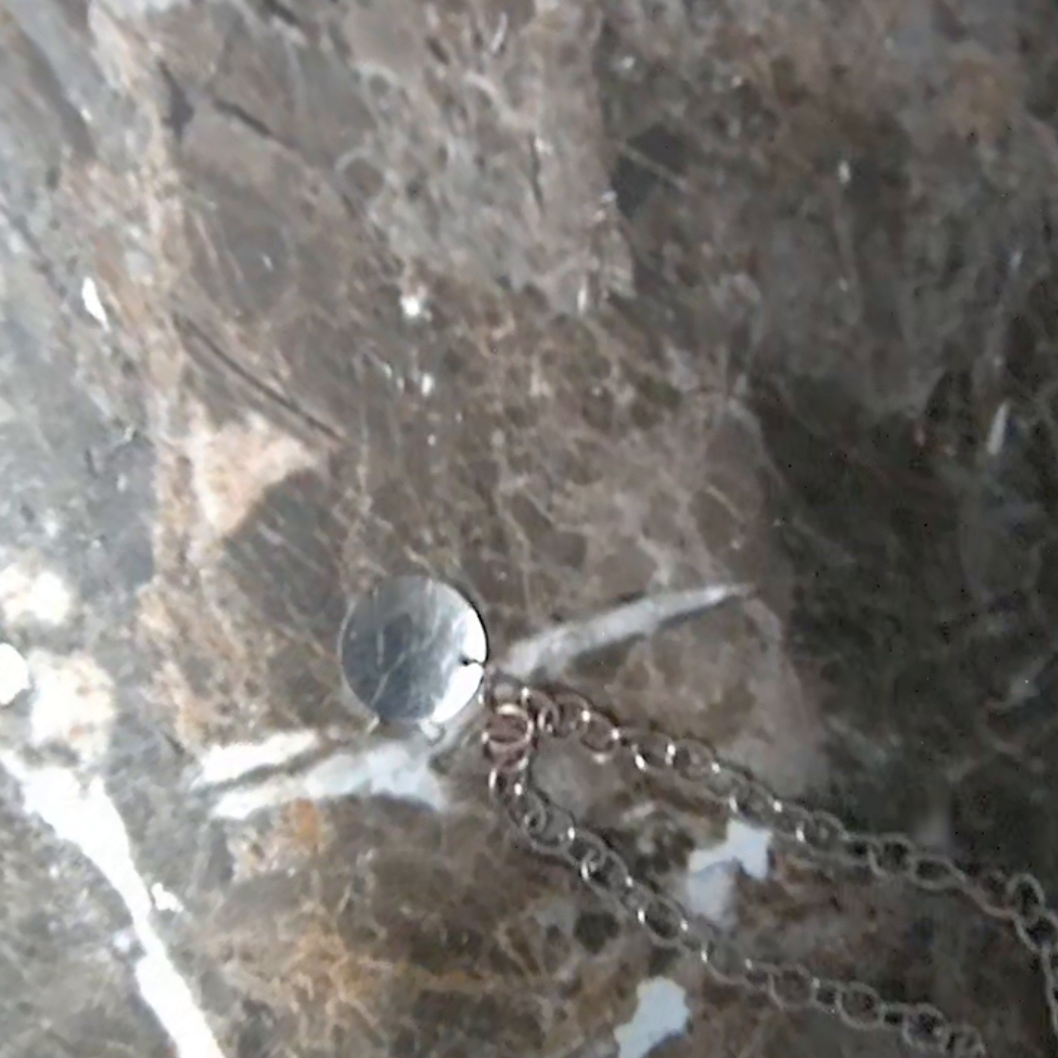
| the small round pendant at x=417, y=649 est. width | 0.018m |
